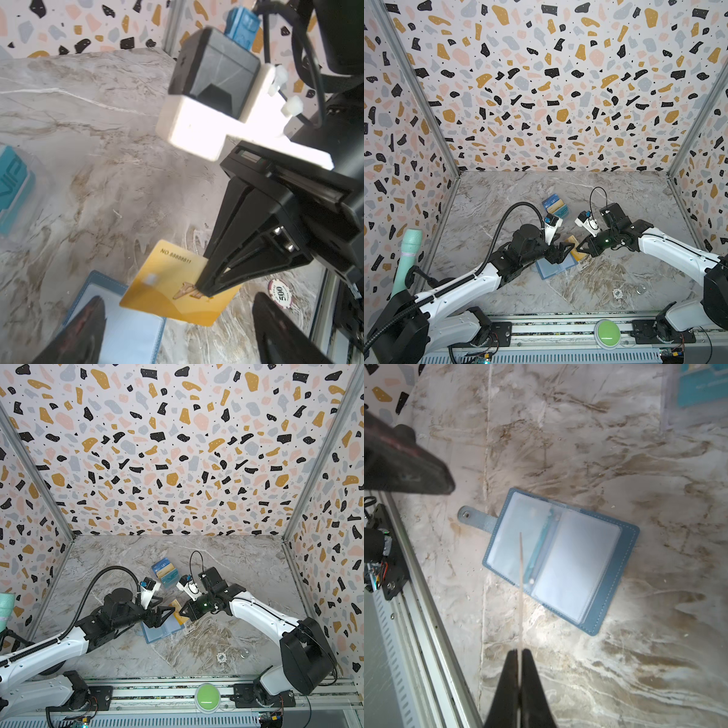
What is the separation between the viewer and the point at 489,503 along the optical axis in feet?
0.91

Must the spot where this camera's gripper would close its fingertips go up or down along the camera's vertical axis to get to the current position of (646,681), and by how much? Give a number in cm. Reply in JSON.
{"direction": "down", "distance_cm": 5.4}

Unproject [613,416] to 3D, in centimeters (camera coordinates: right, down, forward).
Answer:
(6.8, -12.7, 22.3)

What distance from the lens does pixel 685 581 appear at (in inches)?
7.06

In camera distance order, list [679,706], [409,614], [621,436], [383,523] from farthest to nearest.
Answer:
[383,523], [409,614], [621,436], [679,706]

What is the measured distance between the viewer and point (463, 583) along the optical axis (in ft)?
0.91

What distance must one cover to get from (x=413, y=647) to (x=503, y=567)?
0.691ft

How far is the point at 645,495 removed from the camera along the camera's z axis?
0.20 metres

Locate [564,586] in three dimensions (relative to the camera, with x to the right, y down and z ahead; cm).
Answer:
(1.7, 3.7, 20.7)

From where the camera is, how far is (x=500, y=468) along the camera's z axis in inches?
10.93

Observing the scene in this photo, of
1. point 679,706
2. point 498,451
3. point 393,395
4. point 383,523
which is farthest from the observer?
point 393,395

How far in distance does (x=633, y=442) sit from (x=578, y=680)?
0.724ft

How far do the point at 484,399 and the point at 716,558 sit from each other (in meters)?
0.35

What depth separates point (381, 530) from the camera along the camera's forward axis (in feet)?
1.19

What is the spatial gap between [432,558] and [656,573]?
0.997 ft

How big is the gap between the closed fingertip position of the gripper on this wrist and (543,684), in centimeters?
14.5

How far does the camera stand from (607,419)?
225 millimetres

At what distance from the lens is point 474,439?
0.31 m

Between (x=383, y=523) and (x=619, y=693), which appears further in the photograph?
(x=383, y=523)

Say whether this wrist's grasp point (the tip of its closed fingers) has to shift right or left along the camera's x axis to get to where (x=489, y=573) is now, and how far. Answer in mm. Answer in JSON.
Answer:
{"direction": "left", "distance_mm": 63}

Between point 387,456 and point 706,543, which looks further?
point 706,543

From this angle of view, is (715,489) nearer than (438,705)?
Yes

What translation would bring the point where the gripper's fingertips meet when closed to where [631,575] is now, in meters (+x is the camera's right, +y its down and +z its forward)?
(0.089, -0.025, 0.102)

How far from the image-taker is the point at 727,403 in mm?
180

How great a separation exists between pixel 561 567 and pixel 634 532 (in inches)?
2.86

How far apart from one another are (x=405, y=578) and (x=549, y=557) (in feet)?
0.90

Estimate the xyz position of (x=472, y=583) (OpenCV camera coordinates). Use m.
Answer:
(-0.102, 0.048, 0.270)
